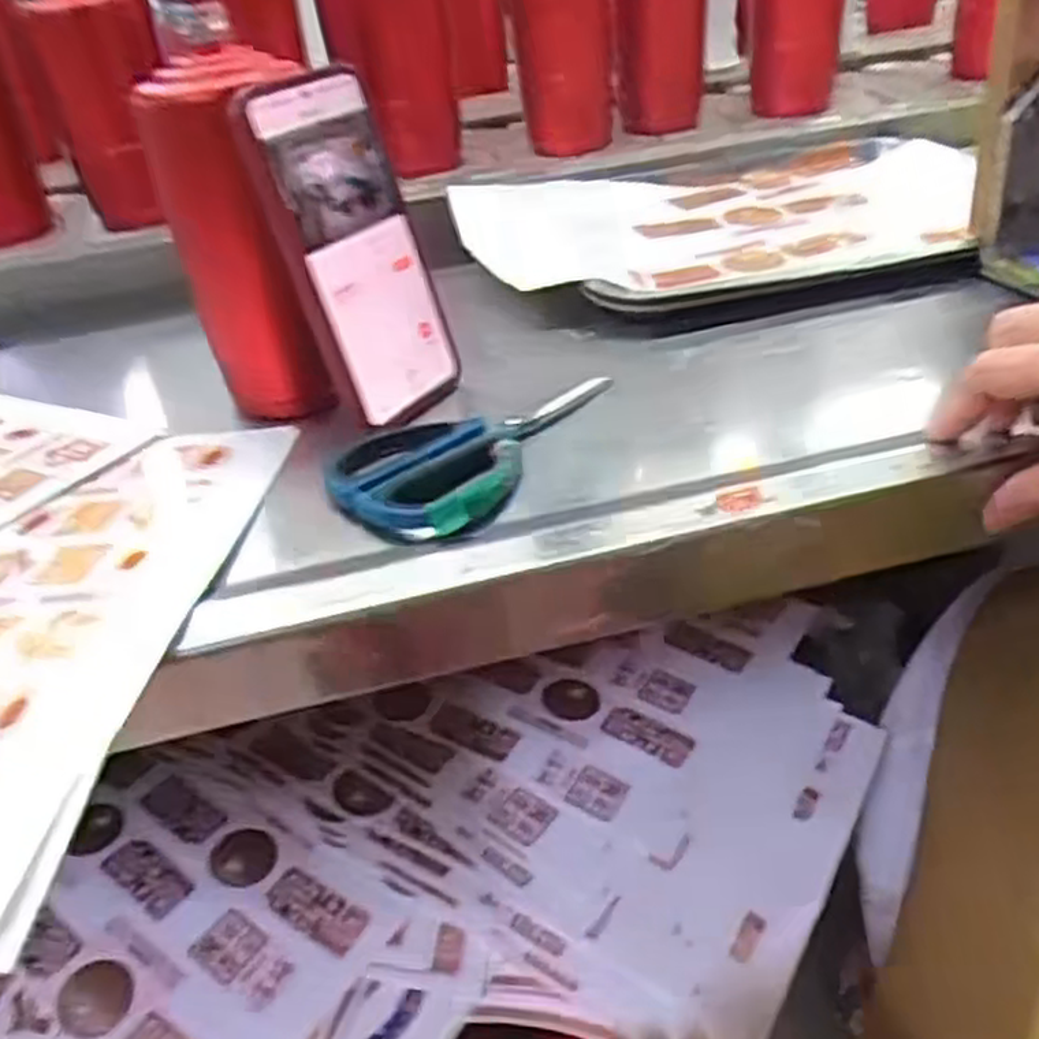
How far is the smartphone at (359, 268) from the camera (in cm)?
47.4
